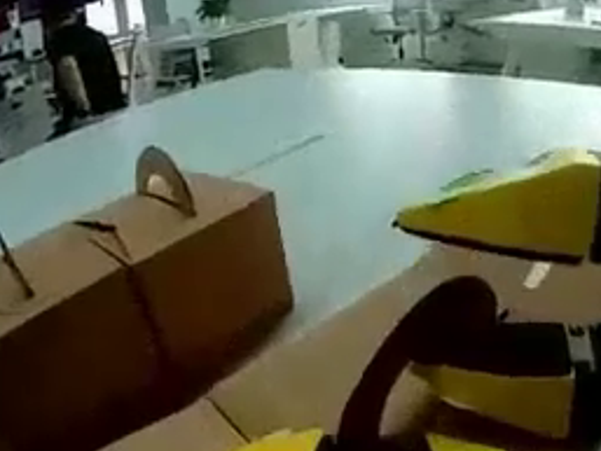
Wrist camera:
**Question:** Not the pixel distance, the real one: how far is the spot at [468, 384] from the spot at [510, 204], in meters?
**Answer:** Roughly 0.051 meters.

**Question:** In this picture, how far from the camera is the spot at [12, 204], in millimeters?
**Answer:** Roughly 617 millimeters.

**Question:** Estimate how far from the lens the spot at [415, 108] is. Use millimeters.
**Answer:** Roughly 733 millimeters.

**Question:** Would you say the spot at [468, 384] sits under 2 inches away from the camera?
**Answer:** No.

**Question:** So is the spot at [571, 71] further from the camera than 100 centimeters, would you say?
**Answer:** Yes.

